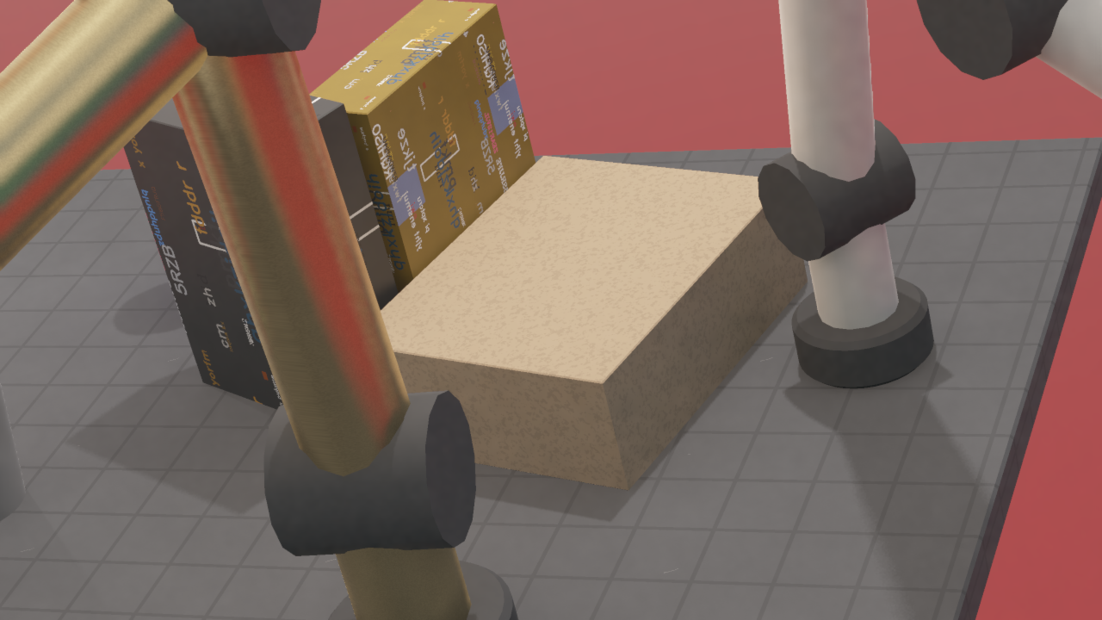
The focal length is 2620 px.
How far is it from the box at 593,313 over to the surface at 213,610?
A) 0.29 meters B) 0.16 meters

A) 0.29 meters

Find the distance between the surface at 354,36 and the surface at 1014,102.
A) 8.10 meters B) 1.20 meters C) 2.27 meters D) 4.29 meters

B) 1.20 meters

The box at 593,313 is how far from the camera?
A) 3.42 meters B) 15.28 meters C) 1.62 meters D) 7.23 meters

C) 1.62 meters

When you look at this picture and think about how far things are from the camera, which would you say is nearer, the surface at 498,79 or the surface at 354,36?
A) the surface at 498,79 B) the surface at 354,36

A) the surface at 498,79

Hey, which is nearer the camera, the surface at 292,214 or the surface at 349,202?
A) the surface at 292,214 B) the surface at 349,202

A) the surface at 292,214

